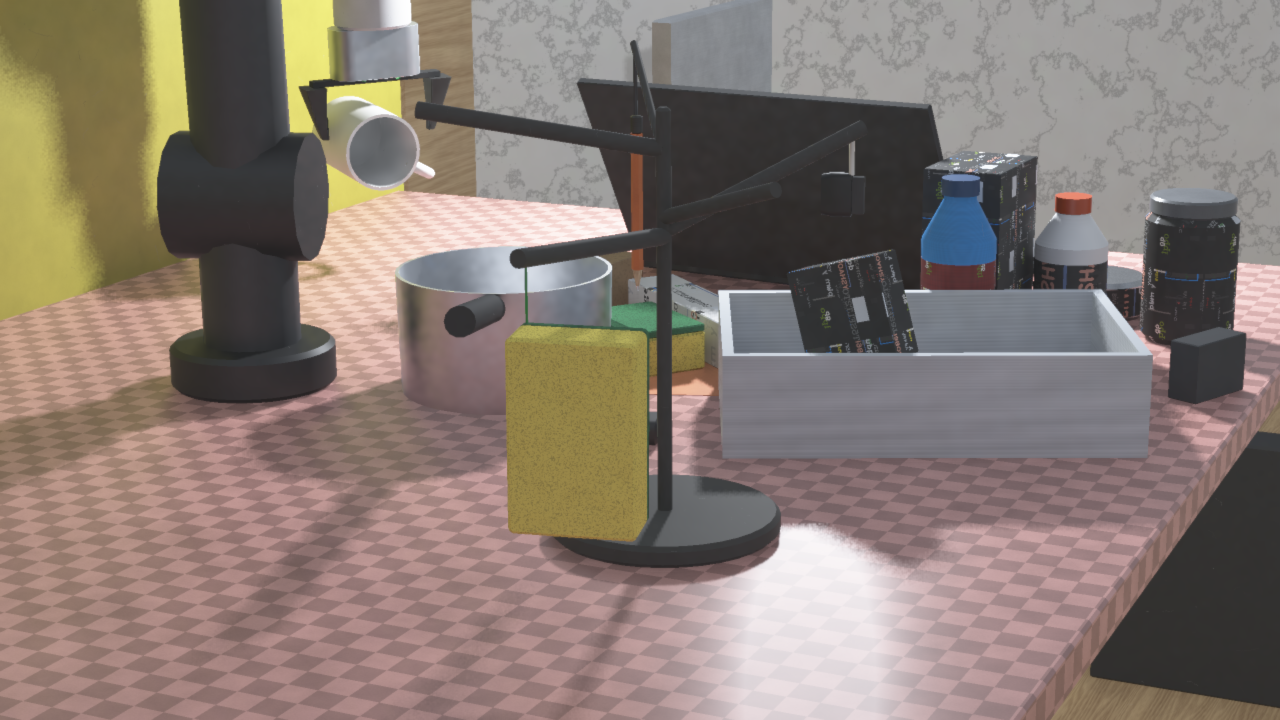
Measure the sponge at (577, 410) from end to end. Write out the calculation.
True size ~ 11.9 cm
Edge pixels: (577, 325), (577, 537)
Apparent size = 537 - 325 = 212 px
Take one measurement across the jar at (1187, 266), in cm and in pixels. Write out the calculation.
True size ~ 7.6 cm
Edge pixels: (1143, 264), (1236, 270)
Apparent size = sqrt((1236 - 1143)**2 + (270 - 264)**2) = 93 px
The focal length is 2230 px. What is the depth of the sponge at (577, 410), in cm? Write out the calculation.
Distance from the camera = focal length * true size / apparent size = 2230 * 11.9 / 212 = 125.2 cm
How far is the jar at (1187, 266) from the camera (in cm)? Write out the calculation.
Distance from the camera = focal length * true size / apparent size = 2230 * 7.6 / 93 = 182.2 cm
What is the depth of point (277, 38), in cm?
169.8
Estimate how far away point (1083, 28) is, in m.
4.841
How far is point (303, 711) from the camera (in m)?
1.168
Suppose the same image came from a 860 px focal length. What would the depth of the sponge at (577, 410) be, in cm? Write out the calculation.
Distance from the camera = focal length * true size / apparent size = 860 * 11.9 / 212 = 48.3 cm
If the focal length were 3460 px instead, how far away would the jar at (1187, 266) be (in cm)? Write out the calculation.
Distance from the camera = focal length * true size / apparent size = 3460 * 7.6 / 93 = 282.8 cm
